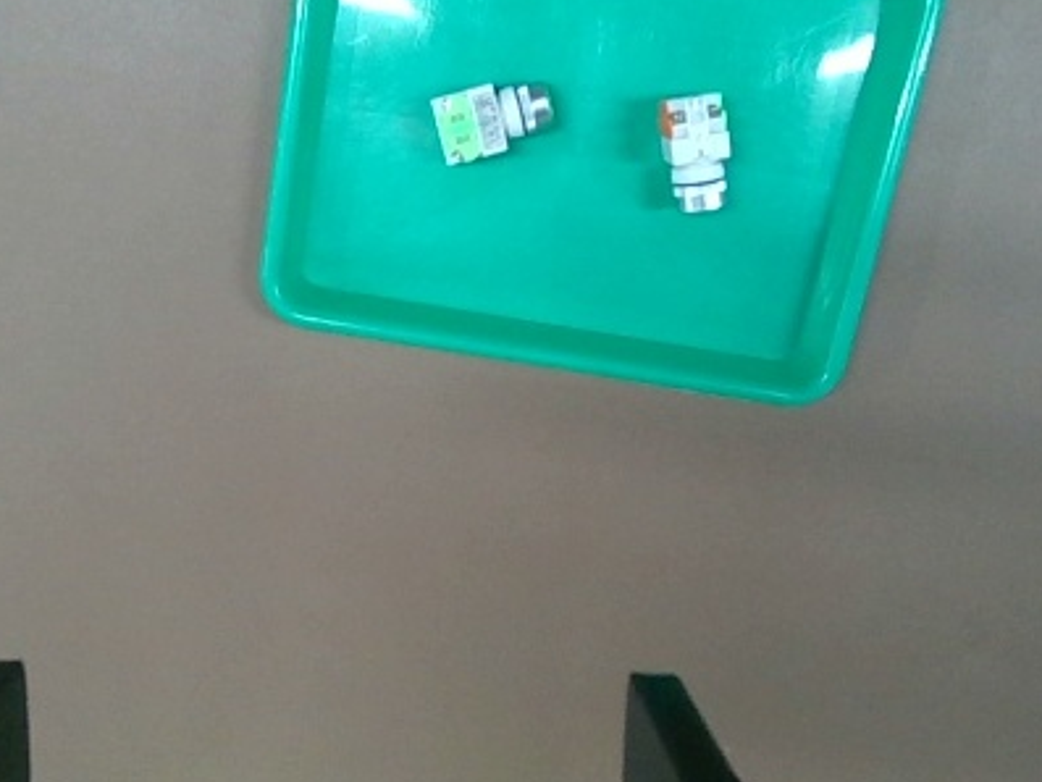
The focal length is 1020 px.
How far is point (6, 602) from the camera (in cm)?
67.6
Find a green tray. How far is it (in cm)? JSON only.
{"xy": [549, 255], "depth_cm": 59.5}
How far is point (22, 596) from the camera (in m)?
0.68
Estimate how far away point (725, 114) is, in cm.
53.6
